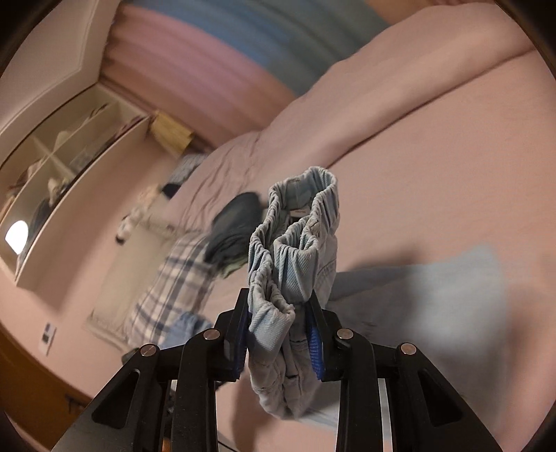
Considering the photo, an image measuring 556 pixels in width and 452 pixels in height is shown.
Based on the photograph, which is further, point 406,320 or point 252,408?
point 252,408

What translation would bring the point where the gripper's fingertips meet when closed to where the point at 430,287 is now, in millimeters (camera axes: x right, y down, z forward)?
(148, 15, 38)

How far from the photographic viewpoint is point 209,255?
2.190 feet

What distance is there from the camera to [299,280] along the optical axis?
105mm

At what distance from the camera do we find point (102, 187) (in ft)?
3.845

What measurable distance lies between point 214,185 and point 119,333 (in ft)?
3.048

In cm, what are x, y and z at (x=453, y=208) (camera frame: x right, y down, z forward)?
(21.1, -3.2, 19.4)

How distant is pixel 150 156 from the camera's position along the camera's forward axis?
1.438 metres

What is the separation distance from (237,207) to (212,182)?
0.492 m

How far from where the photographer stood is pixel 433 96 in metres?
0.300

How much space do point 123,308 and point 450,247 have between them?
1273 mm

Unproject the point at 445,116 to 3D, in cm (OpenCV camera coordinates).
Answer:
(30.6, -21.6, 25.7)

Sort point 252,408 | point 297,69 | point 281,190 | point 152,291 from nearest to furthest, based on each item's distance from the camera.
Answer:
point 281,190
point 252,408
point 152,291
point 297,69

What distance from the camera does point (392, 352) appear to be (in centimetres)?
6.9

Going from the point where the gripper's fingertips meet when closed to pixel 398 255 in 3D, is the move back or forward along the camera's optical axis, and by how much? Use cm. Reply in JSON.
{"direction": "forward", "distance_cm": 10.5}

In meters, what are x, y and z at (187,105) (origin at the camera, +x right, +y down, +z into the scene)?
(-0.673, -0.964, 1.296)

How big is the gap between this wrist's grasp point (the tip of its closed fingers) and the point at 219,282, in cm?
65.8

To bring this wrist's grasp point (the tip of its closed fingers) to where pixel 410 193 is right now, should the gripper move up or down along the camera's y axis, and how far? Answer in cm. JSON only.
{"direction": "up", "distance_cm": 9.7}

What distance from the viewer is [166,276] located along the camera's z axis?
2.581ft

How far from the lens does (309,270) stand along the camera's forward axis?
105 mm

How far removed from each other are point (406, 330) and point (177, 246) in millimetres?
954

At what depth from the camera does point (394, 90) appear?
34.6 cm

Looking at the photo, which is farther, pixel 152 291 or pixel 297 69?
pixel 297 69

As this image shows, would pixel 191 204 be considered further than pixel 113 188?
No

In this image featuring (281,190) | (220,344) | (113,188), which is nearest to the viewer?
(220,344)

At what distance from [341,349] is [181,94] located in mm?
1737

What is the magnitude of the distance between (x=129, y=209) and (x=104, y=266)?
446 mm
